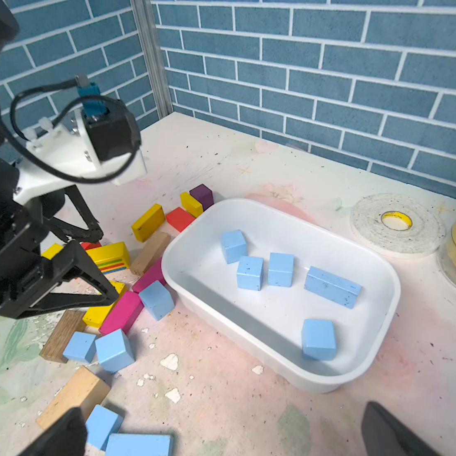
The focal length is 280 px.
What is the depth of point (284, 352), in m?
0.32
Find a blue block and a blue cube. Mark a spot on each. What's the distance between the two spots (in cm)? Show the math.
Blue block: at (137, 454), depth ≈ 25.9 cm
Blue cube: at (318, 337), depth ≈ 29.4 cm
Offset in the image plane ≈ 20.4 cm
Depth offset = 29.4 − 25.9 = 3.5 cm
Distance = √(offset in the image plane² + depth offset²) = √(20.4² + 3.5²) = 20.7 cm
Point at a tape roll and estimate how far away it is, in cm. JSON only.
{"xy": [398, 228], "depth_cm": 41.6}
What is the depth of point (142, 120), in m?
0.78
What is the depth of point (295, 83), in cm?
53.0
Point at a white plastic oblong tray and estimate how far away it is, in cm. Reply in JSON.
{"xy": [261, 318], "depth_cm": 34.9}
